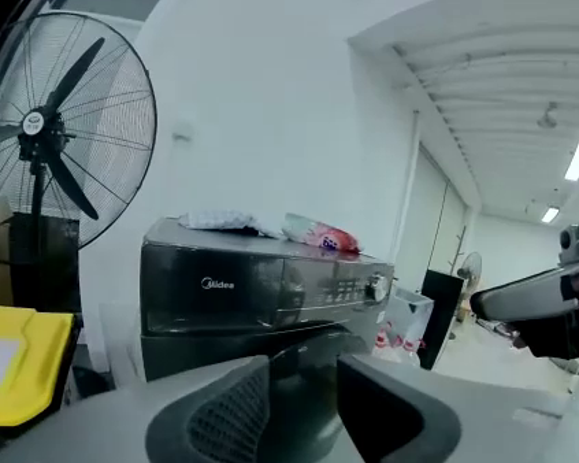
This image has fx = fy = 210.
[request] Does the machine near column 252, row 297 fall at a range of less than 15 cm from the camera? (yes/no)
[reply] No.
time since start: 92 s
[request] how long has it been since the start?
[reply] 92 seconds
[request] How far apart are point column 225, row 237 and the machine near column 252, row 297 in real space, point to point? Answer in a sentence.
[reply] As the crow flies, point column 225, row 237 to the machine near column 252, row 297 is 14.5 cm.
[request] From the camera, how far is point column 353, row 313? Answer in a sentence.
[reply] Point column 353, row 313 sits 43.2 cm from the camera.
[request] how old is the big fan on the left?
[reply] can't tell from the photo
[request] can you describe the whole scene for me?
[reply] a dark midea washing machine stands against a white wall with a couple of soft items on top, seen past the gripper's dark fingers. there's a large black fan and something bright yellow on the left. on the right, a white room stretches back with another fan and part of what looks like a robot arm.
[request] the depth at point column 425, row 300? Answer in a sentence.
[reply] The camera sees point column 425, row 300 at a depth of 145.6 cm.
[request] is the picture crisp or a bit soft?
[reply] a bit soft
